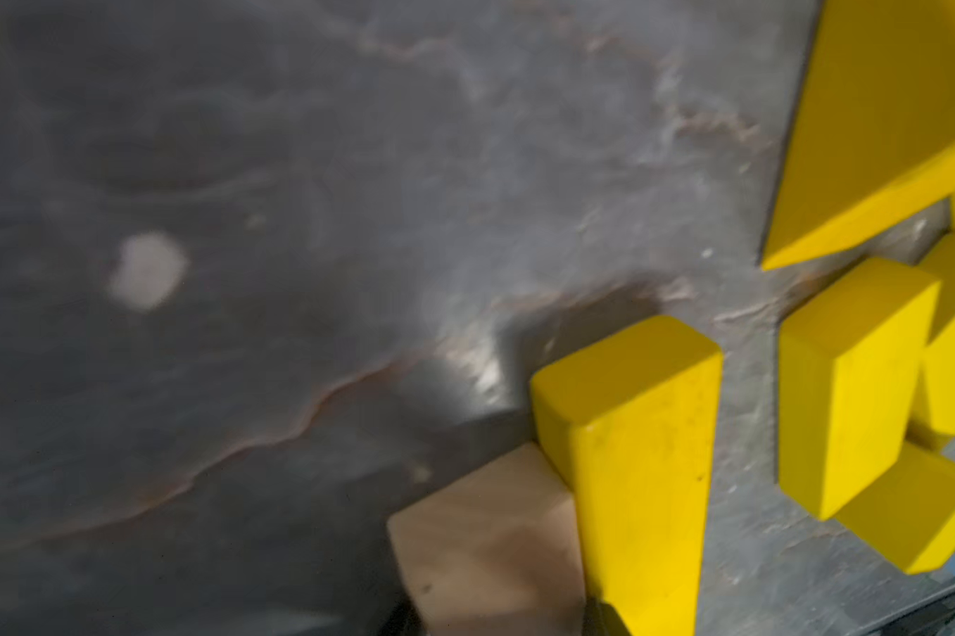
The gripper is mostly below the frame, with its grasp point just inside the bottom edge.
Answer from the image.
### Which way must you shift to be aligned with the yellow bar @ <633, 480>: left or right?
right

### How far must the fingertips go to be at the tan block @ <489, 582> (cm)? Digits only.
2.4

